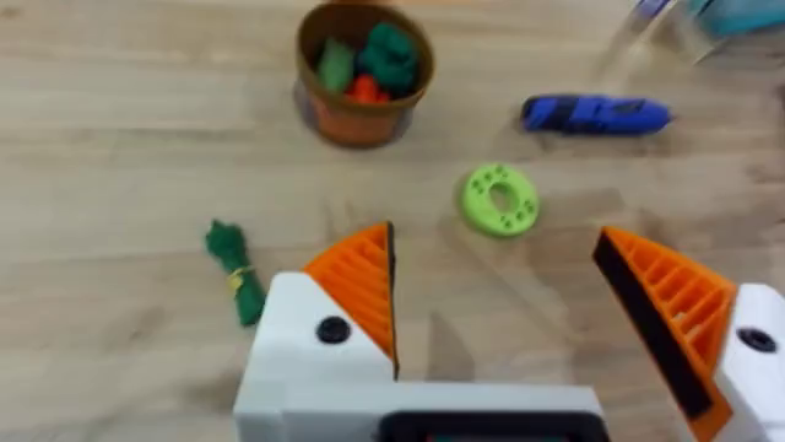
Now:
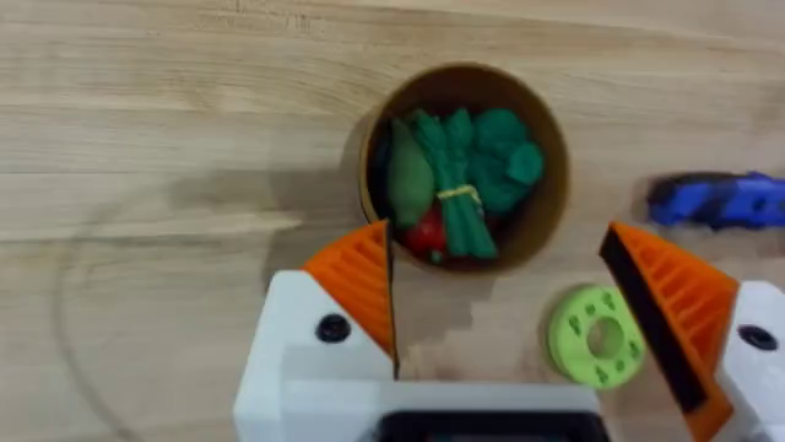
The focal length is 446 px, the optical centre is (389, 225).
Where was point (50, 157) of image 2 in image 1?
[95, 85]
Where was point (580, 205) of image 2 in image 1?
[473, 119]
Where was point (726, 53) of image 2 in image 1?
[563, 30]
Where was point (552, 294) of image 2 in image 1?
[461, 176]
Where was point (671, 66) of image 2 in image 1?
[525, 38]
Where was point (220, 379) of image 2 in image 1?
[208, 227]
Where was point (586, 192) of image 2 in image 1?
[476, 111]
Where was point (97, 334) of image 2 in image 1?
[119, 193]
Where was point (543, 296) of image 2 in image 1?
[454, 178]
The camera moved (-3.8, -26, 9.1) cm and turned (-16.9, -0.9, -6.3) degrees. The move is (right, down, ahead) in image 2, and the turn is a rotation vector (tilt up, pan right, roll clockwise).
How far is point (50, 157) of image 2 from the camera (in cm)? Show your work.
Same point in image 1: (95, 85)
Lens distortion: small
Corrected for the turn = (95, 85) rotated by (16.9, 0.9, 6.3) degrees = (85, -116)
Disparity in y = -116 - 157 = -273 px
Pixels from centre = -116 - 225 = -341 px
Depth = (focal length × move down - pixels from centre × move ahead) / disparity = (446 × (-26) - (-341) × 9.1) / (-273) = (-11596 - (-3103.1)) / (-273) = -8492.9 / (-273) = 31.1 cm
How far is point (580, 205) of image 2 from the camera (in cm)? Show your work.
Same point in image 1: (473, 119)
Lens distortion: small
Corrected for the turn = (473, 119) rotated by (16.9, 0.9, 6.3) degrees = (512, -23)
Disparity in y = -23 - 205 = -228 px
Pixels from centre = -23 - 225 = -248 px
Depth = (focal length × move down - pixels from centre × move ahead) / disparity = (446 × (-26) - (-248) × 9.1) / (-228) = (-11596 - (-2256.8)) / (-228) = -9339.2 / (-228) = 41.0 cm
